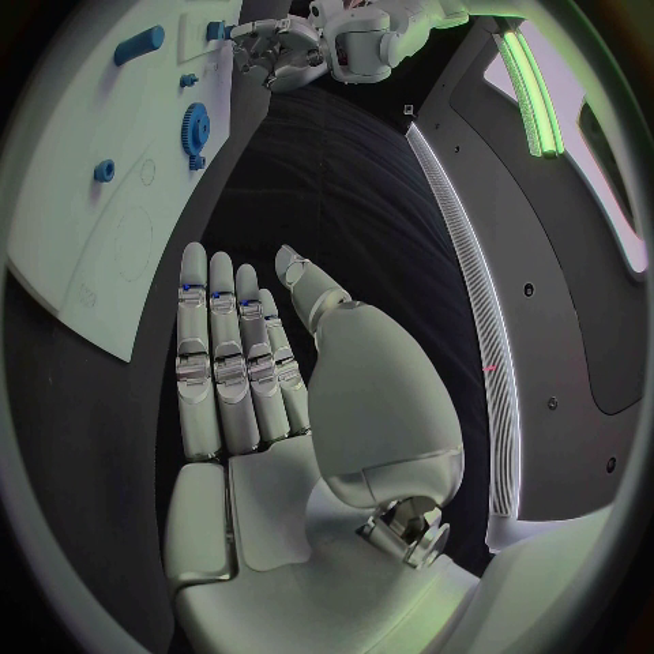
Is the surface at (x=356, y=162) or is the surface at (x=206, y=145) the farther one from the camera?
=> the surface at (x=356, y=162)
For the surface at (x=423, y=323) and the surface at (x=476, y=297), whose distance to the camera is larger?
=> the surface at (x=476, y=297)
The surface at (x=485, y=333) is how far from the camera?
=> roughly 129.5 centimeters
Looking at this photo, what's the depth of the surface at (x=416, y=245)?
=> roughly 117.9 centimeters
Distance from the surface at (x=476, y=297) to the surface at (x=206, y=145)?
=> roughly 209.7 centimeters
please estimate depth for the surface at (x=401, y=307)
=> roughly 92.1 centimeters
